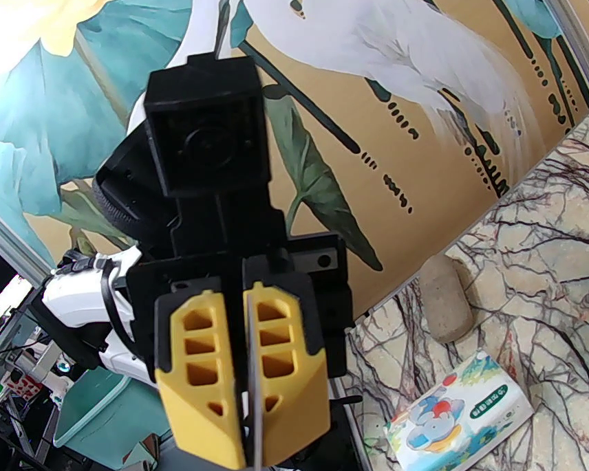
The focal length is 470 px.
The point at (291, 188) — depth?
725 mm.

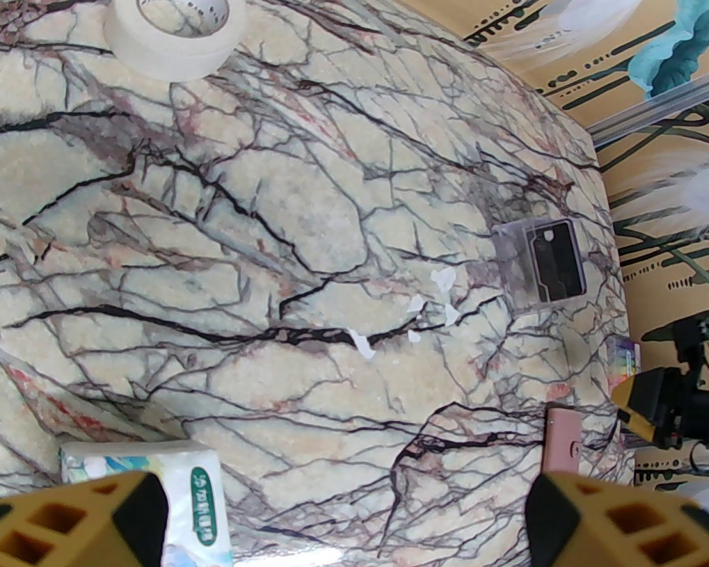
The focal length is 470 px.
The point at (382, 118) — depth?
446 mm.

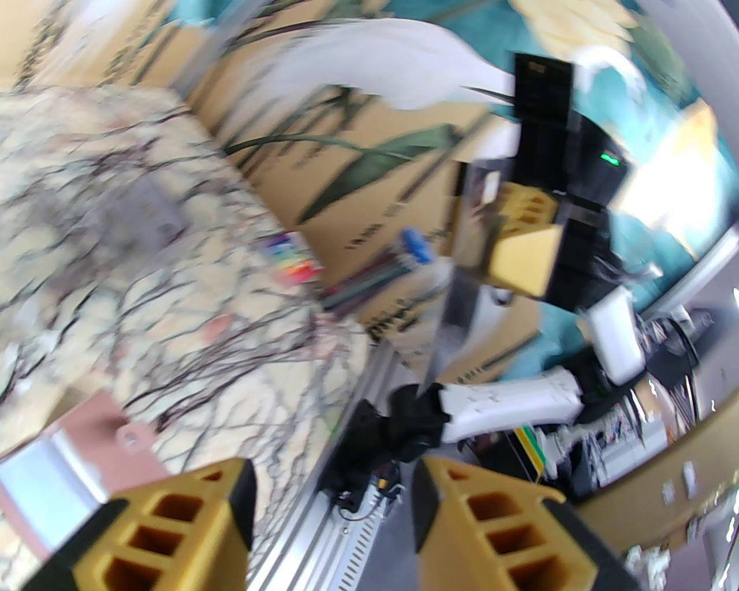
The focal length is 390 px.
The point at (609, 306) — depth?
330 mm.

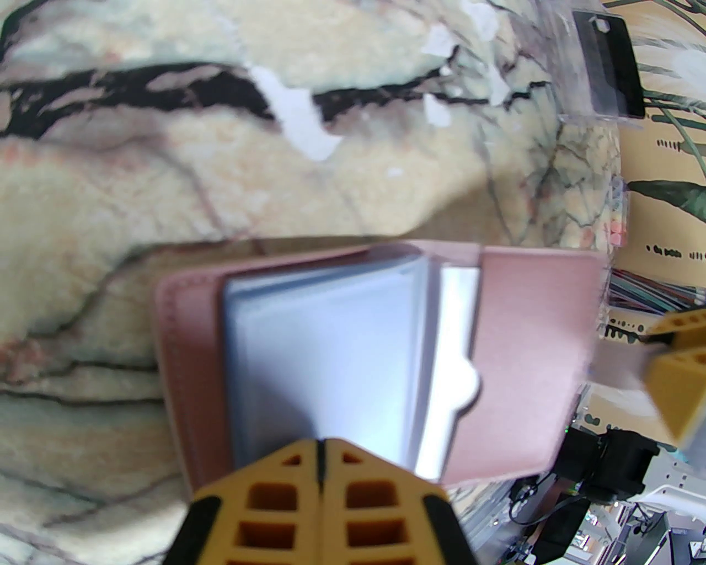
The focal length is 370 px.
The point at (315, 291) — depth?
83 mm.

